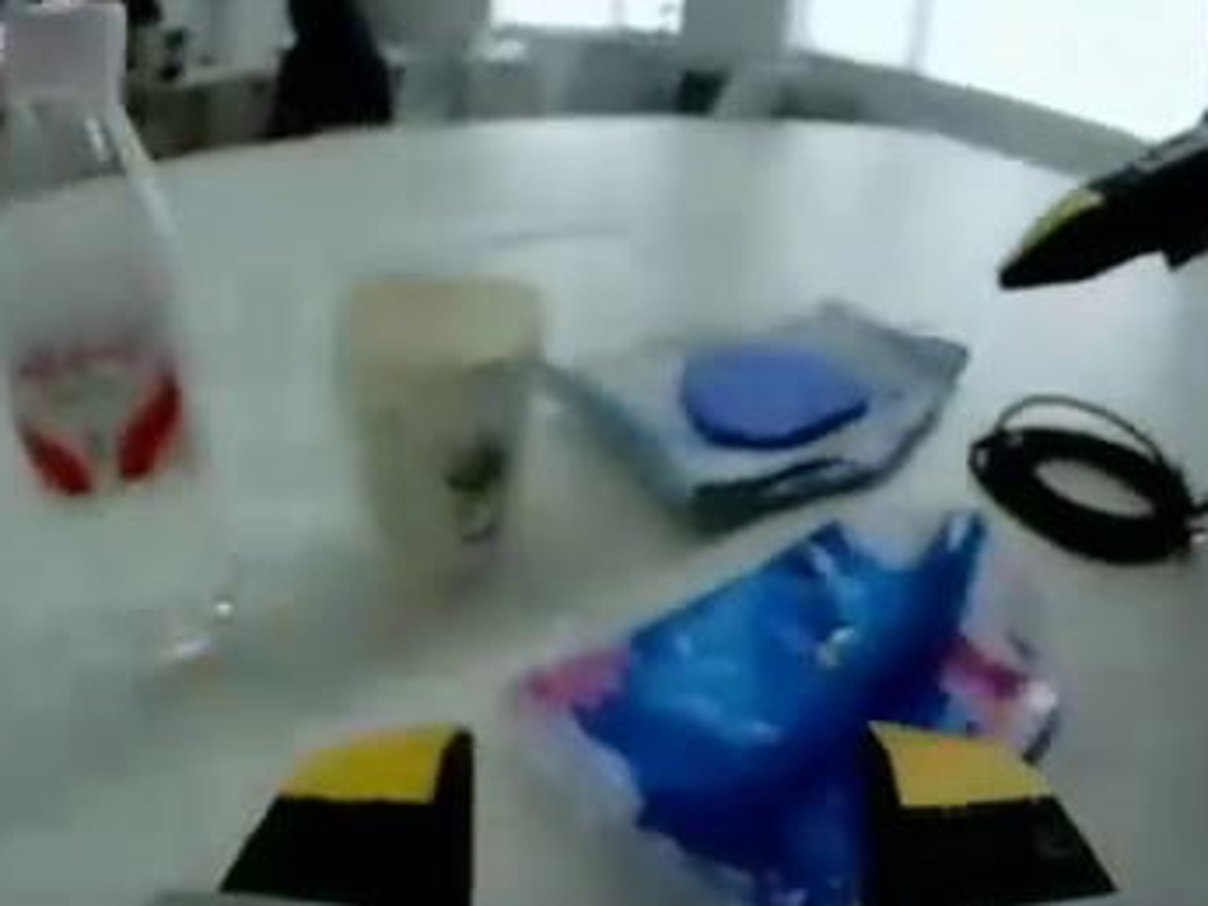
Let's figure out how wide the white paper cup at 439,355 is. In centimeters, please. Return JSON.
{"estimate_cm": 5.0}
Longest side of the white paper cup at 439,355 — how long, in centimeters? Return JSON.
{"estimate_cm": 9.4}
